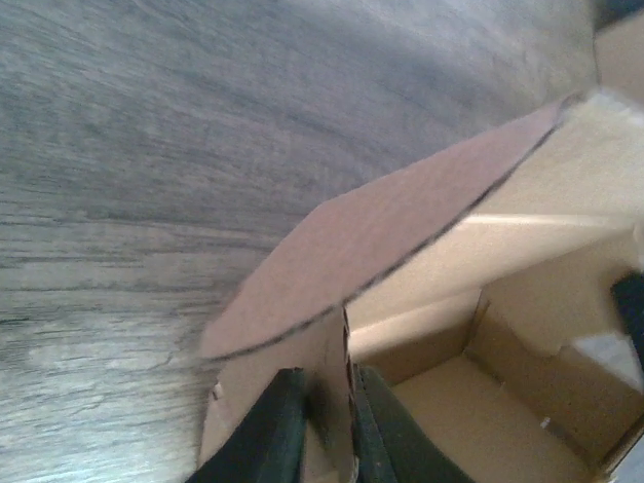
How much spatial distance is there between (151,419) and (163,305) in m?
0.043

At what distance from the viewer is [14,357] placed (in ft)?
0.432

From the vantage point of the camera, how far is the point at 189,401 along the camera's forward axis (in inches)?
6.36

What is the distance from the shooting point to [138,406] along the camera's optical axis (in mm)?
151

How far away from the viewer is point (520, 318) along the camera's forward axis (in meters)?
0.222

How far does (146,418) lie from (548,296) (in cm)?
19.7

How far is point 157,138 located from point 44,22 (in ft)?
0.180

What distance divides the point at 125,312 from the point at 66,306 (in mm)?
20

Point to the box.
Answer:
[403, 230]

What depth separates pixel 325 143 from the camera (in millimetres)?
220

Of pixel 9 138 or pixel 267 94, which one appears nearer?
pixel 9 138

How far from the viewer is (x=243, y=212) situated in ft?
0.612

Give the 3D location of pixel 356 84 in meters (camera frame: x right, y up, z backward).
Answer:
(0.021, 0.093, -0.240)

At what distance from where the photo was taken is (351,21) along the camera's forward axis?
24.4 centimetres

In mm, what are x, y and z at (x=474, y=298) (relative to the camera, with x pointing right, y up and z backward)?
(91, -34, -240)

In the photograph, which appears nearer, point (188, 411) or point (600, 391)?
point (188, 411)

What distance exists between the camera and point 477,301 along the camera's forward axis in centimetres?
24.3

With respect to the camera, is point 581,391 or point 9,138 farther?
point 581,391
